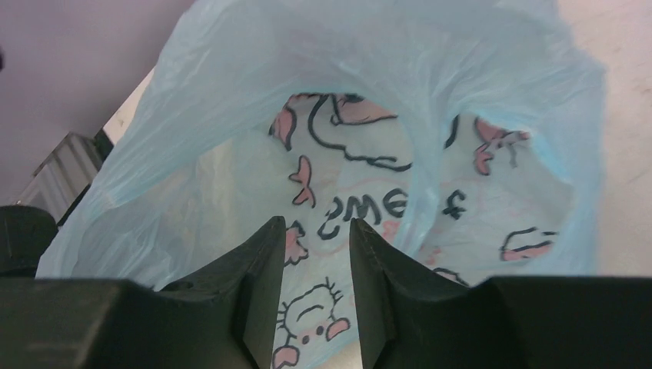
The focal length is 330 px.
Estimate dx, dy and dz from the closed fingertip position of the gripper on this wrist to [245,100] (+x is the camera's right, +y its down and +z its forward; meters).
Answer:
(-0.040, -0.064, 0.034)

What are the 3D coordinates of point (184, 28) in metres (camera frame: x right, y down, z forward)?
(-0.068, -0.075, 0.160)

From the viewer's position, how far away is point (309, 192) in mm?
314

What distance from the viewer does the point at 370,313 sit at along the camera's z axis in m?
0.08

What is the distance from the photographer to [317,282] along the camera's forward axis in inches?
10.51

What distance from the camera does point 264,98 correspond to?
190 millimetres

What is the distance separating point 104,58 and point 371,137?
1.424ft

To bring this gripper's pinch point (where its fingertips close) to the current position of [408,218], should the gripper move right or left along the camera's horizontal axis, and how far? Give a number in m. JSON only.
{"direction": "right", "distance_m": 0.064}

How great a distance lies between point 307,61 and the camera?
179 mm

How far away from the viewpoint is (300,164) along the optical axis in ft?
1.08

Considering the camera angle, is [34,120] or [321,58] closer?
[321,58]

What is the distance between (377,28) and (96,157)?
0.49m

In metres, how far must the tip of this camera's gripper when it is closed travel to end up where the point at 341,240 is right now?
0.12

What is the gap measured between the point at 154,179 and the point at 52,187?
43.1cm

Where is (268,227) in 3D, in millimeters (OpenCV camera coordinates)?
(-21, 17, 128)

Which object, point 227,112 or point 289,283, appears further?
point 289,283

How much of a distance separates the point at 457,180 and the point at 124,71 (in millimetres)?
517

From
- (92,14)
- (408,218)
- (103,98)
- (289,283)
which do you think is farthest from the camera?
(103,98)

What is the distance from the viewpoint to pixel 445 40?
0.576ft

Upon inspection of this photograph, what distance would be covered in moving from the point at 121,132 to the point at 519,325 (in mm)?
543

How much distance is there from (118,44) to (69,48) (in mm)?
61

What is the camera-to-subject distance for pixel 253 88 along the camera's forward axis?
0.18 meters

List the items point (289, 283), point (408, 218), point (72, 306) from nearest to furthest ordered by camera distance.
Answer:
point (72, 306)
point (408, 218)
point (289, 283)

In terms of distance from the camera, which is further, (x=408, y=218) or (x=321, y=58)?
(x=408, y=218)

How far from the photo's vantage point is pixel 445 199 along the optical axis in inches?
10.35

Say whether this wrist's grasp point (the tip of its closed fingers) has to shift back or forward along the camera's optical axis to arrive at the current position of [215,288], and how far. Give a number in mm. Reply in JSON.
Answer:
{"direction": "back", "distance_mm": 78}

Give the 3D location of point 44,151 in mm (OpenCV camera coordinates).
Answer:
(-428, -50, 507)
